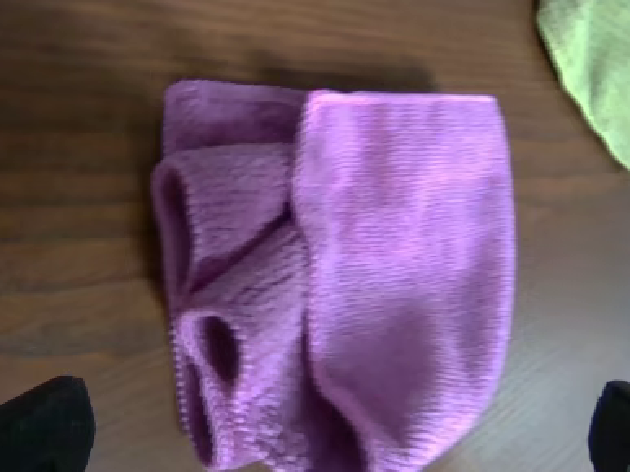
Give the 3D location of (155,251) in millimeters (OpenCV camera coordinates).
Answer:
(-51, 5, 172)

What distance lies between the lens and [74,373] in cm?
15.4

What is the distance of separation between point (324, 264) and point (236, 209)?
0.118 feet

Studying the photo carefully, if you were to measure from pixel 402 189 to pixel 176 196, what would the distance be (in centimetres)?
8.2

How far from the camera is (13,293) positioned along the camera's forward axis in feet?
0.480

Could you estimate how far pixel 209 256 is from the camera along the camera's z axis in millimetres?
151

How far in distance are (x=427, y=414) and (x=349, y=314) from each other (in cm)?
4.2

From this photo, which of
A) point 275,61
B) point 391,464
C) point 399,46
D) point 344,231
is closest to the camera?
point 391,464

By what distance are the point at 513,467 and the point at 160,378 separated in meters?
0.212

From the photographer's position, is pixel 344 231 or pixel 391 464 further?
pixel 344 231

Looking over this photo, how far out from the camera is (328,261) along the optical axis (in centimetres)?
17.8

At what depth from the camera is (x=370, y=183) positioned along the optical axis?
19.2 cm

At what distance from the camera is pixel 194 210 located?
149 millimetres

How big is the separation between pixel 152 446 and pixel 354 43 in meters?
0.182

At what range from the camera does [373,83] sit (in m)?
0.243

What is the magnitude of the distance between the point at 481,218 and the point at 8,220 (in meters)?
0.169

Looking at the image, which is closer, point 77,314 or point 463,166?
point 77,314

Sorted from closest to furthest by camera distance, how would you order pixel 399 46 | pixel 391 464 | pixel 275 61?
pixel 391 464 < pixel 275 61 < pixel 399 46

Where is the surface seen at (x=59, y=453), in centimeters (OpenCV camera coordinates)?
(-4.2, 3.5, 8.9)

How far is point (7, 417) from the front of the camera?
0.255ft

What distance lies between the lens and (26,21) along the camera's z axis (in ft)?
0.504

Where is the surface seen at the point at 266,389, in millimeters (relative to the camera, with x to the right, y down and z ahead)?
(-14, 43, 151)

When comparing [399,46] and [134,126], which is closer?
[134,126]
